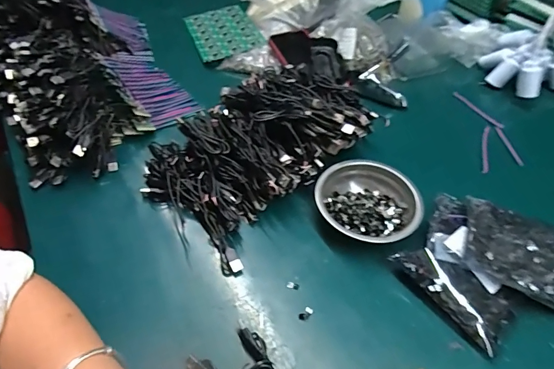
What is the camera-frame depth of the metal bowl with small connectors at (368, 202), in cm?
49.2
